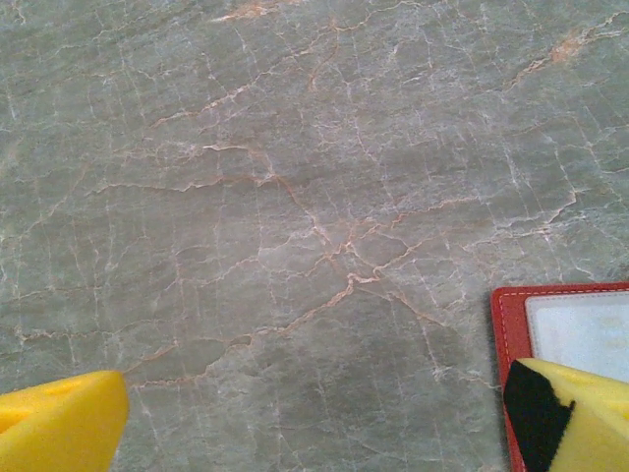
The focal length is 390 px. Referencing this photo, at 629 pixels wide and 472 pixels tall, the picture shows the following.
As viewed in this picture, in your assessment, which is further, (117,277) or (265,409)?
(117,277)

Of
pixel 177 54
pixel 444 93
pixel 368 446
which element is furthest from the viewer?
pixel 177 54

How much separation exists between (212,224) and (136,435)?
0.105 m

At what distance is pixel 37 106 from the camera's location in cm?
22.8

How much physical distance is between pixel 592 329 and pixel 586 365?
14mm

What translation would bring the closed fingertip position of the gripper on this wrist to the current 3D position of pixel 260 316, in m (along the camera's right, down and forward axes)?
(-0.024, 0.002, 0.088)

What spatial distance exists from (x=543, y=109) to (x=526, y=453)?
6.19 inches

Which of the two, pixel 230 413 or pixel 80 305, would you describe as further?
pixel 80 305

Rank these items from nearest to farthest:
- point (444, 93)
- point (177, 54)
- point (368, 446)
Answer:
point (368, 446) < point (444, 93) < point (177, 54)

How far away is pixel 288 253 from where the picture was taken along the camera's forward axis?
0.185m

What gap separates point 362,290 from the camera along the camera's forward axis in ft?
0.579

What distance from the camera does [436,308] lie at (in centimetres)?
17.0

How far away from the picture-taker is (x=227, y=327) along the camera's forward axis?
18.2 centimetres

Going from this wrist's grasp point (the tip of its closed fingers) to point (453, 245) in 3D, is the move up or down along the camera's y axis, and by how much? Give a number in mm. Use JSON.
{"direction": "up", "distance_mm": 31}

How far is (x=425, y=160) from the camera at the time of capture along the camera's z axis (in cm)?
18.5

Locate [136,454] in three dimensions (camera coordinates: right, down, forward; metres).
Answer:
(-0.080, 0.100, 0.176)

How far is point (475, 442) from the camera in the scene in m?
0.157

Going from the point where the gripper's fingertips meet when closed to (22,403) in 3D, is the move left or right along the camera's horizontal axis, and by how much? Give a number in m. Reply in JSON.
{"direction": "left", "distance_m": 0.056}

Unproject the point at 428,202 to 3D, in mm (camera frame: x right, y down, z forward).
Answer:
(56, -16, 180)

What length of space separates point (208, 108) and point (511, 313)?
0.585 feet

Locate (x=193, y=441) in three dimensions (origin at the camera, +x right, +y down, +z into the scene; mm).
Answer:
(-53, 93, 174)

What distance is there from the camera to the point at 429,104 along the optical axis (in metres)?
0.190

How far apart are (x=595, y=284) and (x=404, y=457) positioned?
10.7 centimetres

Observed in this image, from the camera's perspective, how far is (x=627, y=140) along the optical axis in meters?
0.172

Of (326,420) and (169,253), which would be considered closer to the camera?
(326,420)

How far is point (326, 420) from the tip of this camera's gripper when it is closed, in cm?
8.7

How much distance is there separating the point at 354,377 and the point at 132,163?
0.522 feet
